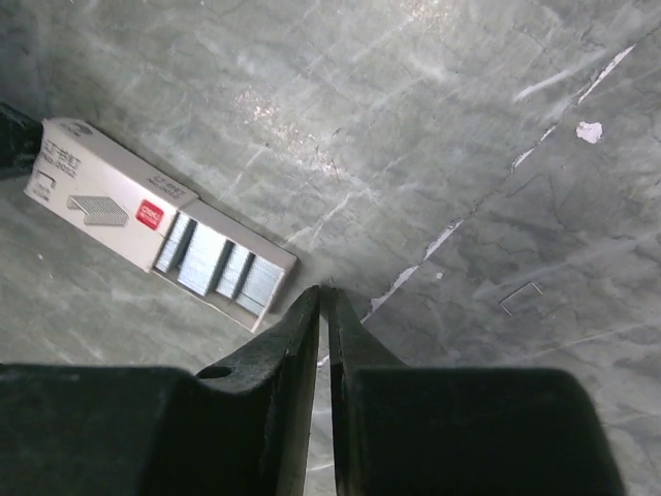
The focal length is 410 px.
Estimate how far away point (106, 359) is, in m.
0.193
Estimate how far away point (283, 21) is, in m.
0.123
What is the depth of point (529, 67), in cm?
11.2
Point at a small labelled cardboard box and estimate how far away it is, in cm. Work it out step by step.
Position in the image: (88, 180)
Edges: (41, 149), (168, 230)
Apparent span = sqrt((168 - 41)^2 + (230 - 149)^2) = 151 px
Real span: about 5.3 cm
Distance from the camera = focal length * real span / apparent span = 410 * 5.3 / 151 = 14.4 cm
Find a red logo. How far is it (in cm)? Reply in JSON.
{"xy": [148, 214], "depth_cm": 13.9}
